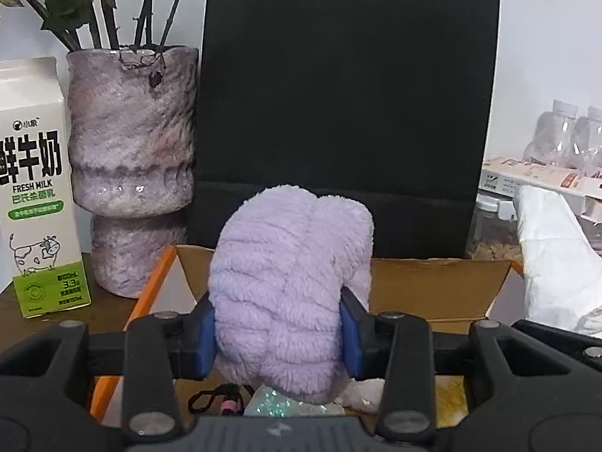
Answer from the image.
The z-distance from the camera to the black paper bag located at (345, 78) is 34.9 cm.
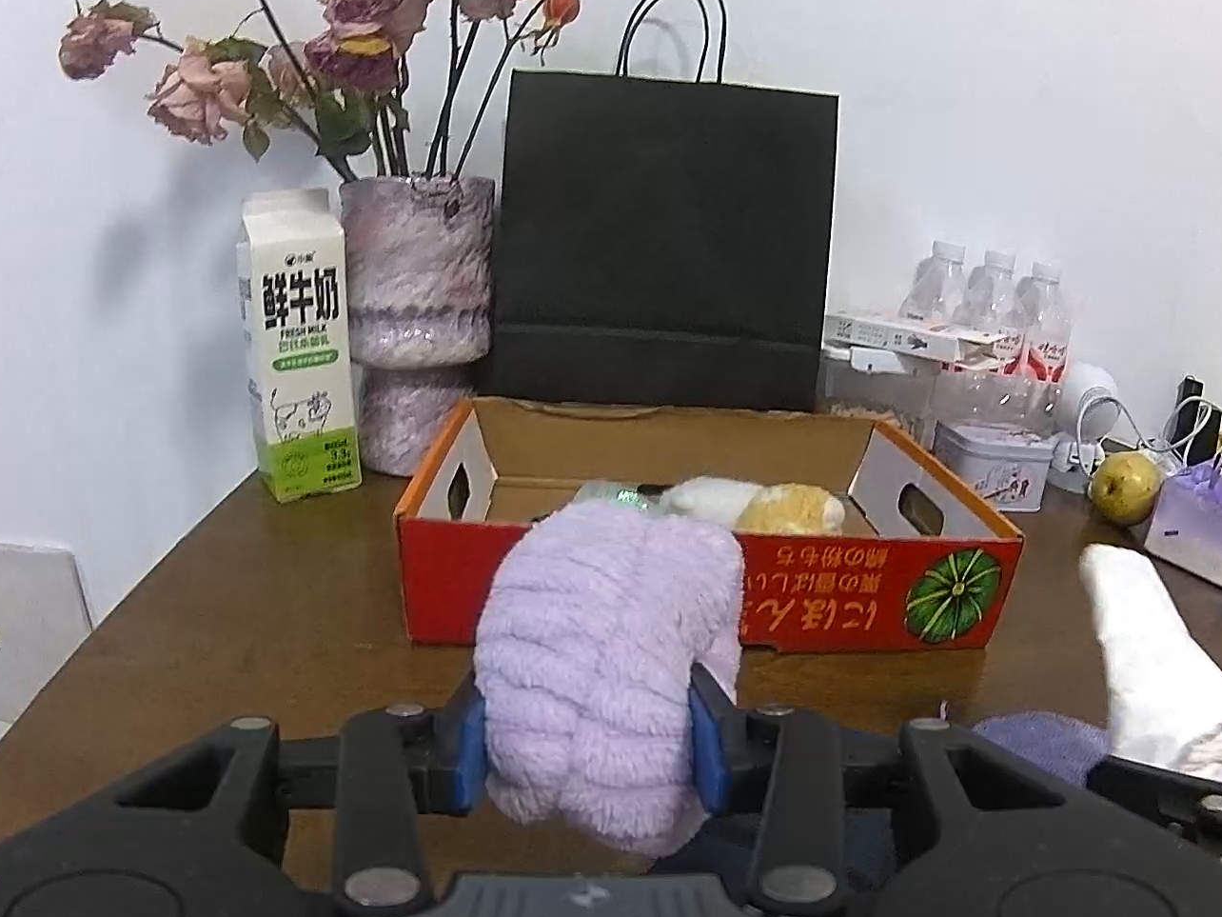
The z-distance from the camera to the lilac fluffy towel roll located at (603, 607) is 13.3 cm.
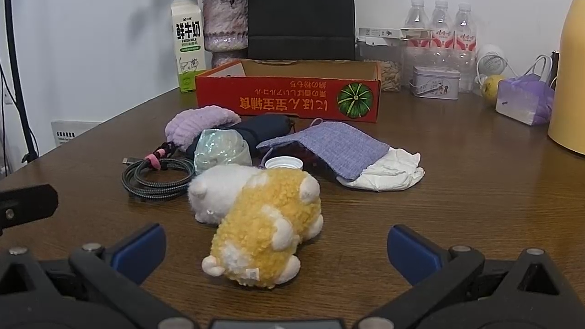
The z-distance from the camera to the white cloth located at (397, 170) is 34.1 cm.
